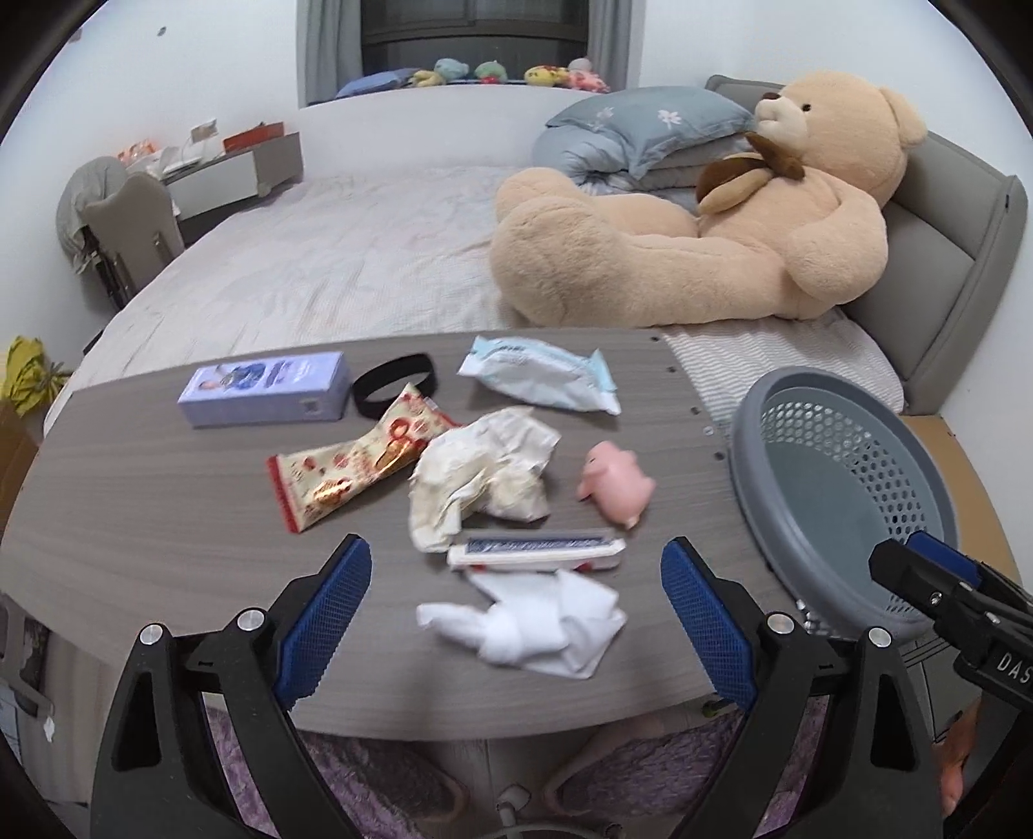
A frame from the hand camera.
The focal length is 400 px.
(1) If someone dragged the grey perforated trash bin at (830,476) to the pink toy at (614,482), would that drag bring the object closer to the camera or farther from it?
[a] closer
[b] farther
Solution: [a]
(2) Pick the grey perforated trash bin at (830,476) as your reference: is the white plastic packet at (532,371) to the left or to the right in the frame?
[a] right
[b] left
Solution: [b]
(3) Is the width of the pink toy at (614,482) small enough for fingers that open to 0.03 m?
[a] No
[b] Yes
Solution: [a]
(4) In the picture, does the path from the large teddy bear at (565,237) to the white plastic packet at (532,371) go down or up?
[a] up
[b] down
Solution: [b]
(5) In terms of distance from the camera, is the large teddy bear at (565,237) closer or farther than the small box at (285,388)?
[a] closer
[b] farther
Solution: [b]
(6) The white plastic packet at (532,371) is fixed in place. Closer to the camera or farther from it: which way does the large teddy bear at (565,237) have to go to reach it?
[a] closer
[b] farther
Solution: [a]
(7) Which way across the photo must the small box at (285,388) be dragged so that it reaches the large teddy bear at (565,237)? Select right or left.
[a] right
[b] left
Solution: [a]
